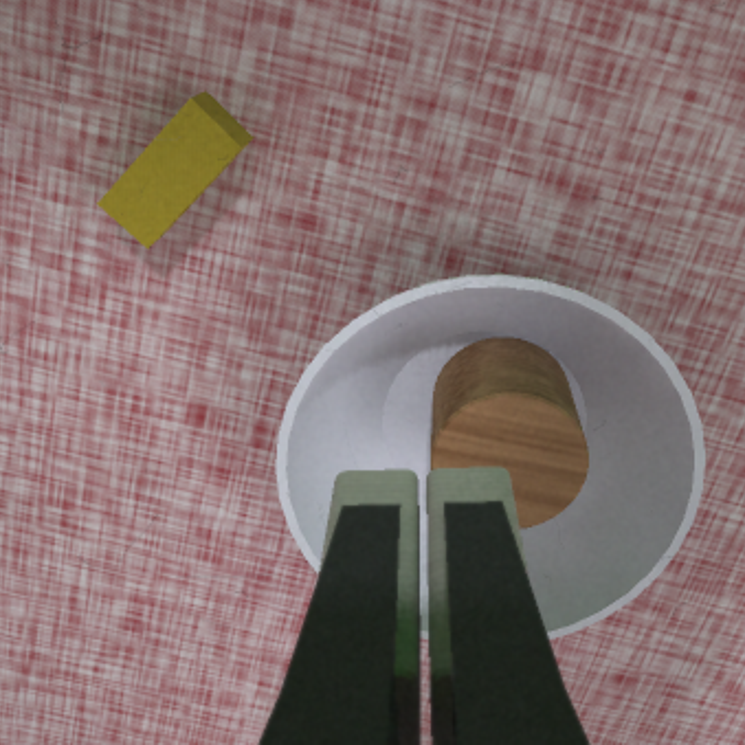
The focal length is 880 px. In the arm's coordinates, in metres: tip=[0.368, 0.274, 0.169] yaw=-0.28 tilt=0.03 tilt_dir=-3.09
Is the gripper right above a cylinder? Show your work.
Cylinder: at (510, 423)
Where the gripper would land: (436, 212)
Error right in the image ≈ 0.019 m
Error up in the image ≈ -0.048 m
Image right, in the arm's axes = (cos(yaw), sin(yaw)) = (cos(-0.28), sin(-0.28)) = (0.961, -0.276)
Image up, in the arm's axes = (-sin(yaw), cos(yaw)) = (0.276, 0.961)
Move = error right × image right + error up × image up = 0.019 × (0.961, -0.276) + (-0.048) × (0.276, 0.961) = (0.005, -0.051) m
New position = tip + move = (0.368, 0.274) + (0.005, -0.051) = (0.373, 0.223) m
Distance to move = √(0.005² + (-0.051)²) = 0.051 m
Lined up (within 0.02 m)? 0.051 ≥ 0.02, so no
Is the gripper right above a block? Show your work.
Block: at (174, 170)
Where the gripper would land: (436, 212)
Error right in the image ≈ -0.072 m
Error up in the image ≈ 0.018 m
Image right, in the arm's axes = (cos(yaw), sin(yaw)) = (cos(-0.28), sin(-0.28)) = (0.961, -0.276)
Image up, in the arm's axes = (-sin(yaw), cos(yaw)) = (0.276, 0.961)
Move = error right × image right + error up × image up = -0.072 × (0.961, -0.276) + 0.018 × (0.276, 0.961) = (-0.064, 0.037) m
New position = tip + move = (0.368, 0.274) + (-0.064, 0.037) = (0.304, 0.311) m
Distance to move = √((-0.064)² + 0.037²) = 0.074 m
Lined up (within 0.02 m)? 0.074 ≥ 0.02, so no
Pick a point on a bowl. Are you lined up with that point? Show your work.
Bowl: at (616, 405)
Where the gripper would land: (436, 212)
Error right in the image ≈ 0.054 m
Error up in the image ≈ -0.060 m
Image right, in the arm's axes = (cos(yaw), sin(yaw)) = (cos(-0.28), sin(-0.28)) = (0.961, -0.276)
Image up, in the arm's axes = (-sin(yaw), cos(yaw)) = (0.276, 0.961)
Move = error right × image right + error up × image up = 0.054 × (0.961, -0.276) + (-0.060) × (0.276, 0.961) = (0.035, -0.073) m
New position = tip + move = (0.368, 0.274) + (0.035, -0.073) = (0.403, 0.201) m
Distance to move = √(0.035² + (-0.073)²) = 0.081 m
Lined up (within 0.02 m)? 0.081 ≥ 0.02, so no
